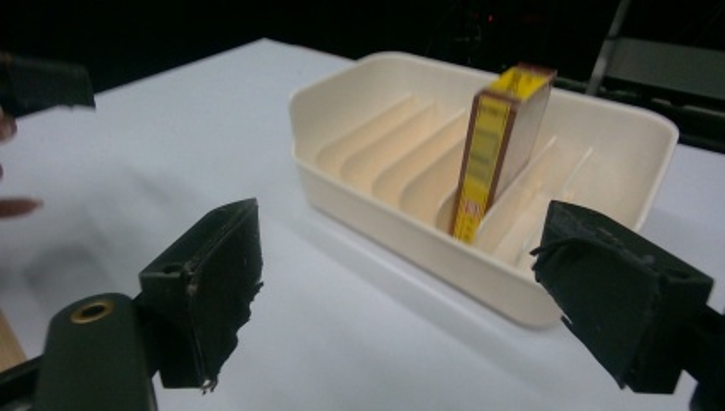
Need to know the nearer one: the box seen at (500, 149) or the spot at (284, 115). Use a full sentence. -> Looking at the box seen at (500, 149) and the spot at (284, 115), the camera sits closer to the box seen at (500, 149).
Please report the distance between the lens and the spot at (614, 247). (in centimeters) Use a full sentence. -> The spot at (614, 247) appears at a camera distance of 7.2 cm.
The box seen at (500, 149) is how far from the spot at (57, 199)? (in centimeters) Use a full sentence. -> The vector from the spot at (57, 199) to the box seen at (500, 149) has a length of 38.6 cm.
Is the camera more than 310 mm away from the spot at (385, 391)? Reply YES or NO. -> NO
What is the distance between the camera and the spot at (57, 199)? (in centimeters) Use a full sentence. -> Seen from the camera, the spot at (57, 199) lies at a depth of 34.3 cm.
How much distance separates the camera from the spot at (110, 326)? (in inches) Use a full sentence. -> The camera is separated from the spot at (110, 326) by 2.2 in.
